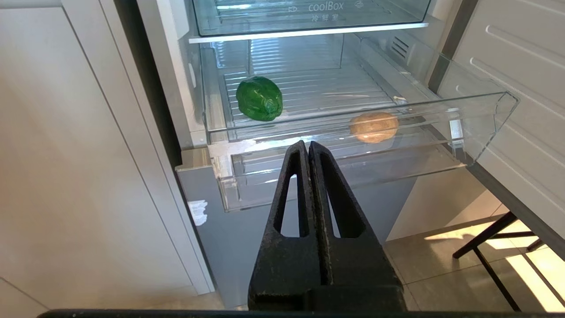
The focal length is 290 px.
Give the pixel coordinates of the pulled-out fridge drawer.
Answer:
[441,112]

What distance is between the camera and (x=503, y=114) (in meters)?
0.45

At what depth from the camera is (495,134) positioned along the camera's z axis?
47.2cm
